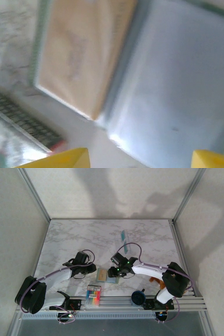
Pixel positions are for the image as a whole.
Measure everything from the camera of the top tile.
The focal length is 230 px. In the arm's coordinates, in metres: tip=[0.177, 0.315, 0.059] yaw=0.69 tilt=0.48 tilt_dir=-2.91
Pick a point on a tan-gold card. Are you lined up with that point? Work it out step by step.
Tan-gold card: pixel (84, 41)
Where the gripper would land: (176, 115)
Offset right in the image ~ -0.064 m
Offset up in the image ~ 0.041 m
Image right, in the arm's axes = (cos(yaw), sin(yaw)) = (cos(0.69), sin(0.69)) = (0.771, 0.637)
Image up, in the arm's axes = (-sin(yaw), cos(yaw)) = (-0.637, 0.771)
Move = offset right * image right + offset up * image up = -0.064 * (0.771, 0.637) + 0.041 * (-0.637, 0.771) = (-0.075, -0.009) m
Goal = tip + move = (0.177, 0.315) + (-0.075, -0.009) = (0.102, 0.306) m
Distance to move = sqrt((-0.075)**2 + (-0.009)**2) = 0.076 m
Lined up (within 0.02 m)? 0.076 >= 0.02, so no
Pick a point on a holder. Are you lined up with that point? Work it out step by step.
Holder: pixel (203, 76)
Where the gripper would land: (176, 115)
Offset right in the image ~ 0.015 m
Offset up in the image ~ 0.026 m
Image right, in the arm's axes = (cos(yaw), sin(yaw)) = (cos(0.69), sin(0.69)) = (0.771, 0.637)
Image up, in the arm's axes = (-sin(yaw), cos(yaw)) = (-0.637, 0.771)
Move = offset right * image right + offset up * image up = 0.015 * (0.771, 0.637) + 0.026 * (-0.637, 0.771) = (-0.005, 0.030) m
Goal = tip + move = (0.177, 0.315) + (-0.005, 0.030) = (0.172, 0.345) m
Distance to move = sqrt((-0.005)**2 + 0.030**2) = 0.030 m
Lined up (within 0.02 m)? 0.030 >= 0.02, so no
